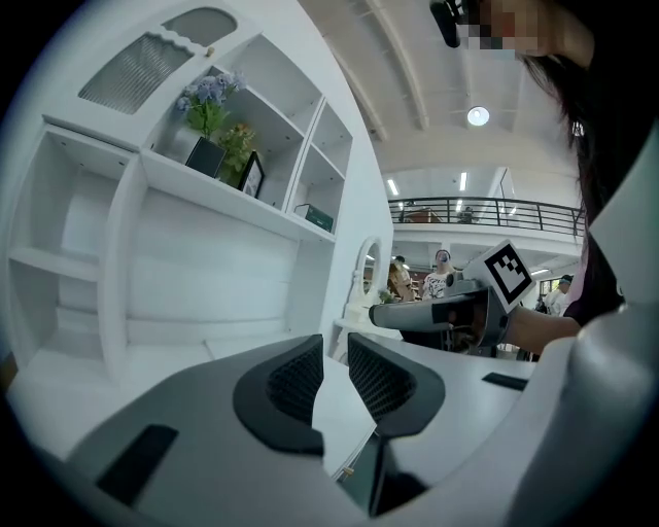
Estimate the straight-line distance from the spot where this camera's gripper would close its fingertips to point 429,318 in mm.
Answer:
94

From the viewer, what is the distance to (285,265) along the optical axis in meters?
0.781

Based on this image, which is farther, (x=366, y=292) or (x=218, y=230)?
(x=366, y=292)

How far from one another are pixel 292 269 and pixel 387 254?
1.786m

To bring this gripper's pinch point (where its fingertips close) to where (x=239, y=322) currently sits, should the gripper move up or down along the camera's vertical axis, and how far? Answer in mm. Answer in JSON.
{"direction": "down", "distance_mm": 212}

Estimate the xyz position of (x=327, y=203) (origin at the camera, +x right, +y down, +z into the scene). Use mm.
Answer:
(-16, -292, 754)

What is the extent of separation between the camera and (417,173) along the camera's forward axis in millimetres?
4590

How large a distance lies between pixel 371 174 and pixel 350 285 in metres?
1.294

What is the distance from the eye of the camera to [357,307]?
48.43 inches

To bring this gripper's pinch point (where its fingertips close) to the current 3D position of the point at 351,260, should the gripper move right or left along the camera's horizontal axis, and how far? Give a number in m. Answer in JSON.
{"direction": "right", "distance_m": 0.172}

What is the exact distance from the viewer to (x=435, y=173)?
14.404 feet

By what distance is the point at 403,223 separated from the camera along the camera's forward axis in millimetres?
4113

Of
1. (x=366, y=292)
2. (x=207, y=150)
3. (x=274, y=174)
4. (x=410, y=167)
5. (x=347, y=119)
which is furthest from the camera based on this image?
(x=410, y=167)

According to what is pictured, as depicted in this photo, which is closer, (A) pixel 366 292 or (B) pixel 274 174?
(B) pixel 274 174

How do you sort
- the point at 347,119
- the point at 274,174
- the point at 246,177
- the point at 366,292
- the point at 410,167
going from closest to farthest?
the point at 246,177, the point at 274,174, the point at 347,119, the point at 366,292, the point at 410,167

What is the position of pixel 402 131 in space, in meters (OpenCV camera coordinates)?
(2.328, -4.280, 3.963)

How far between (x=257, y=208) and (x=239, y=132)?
305mm

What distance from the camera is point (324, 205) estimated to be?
0.762 m

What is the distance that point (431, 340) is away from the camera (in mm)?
141

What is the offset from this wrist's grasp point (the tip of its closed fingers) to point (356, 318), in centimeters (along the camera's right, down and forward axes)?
(19.6, 40.8, 108.1)

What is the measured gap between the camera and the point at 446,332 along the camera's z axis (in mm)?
133

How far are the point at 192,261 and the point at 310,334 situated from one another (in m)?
0.571

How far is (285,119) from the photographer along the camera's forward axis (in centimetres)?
40.4

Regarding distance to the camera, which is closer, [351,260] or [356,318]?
[356,318]

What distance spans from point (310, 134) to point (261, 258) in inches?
22.09

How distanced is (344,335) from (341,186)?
102.9cm

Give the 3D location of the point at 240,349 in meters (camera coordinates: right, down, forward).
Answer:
(-0.345, 0.337, 0.496)
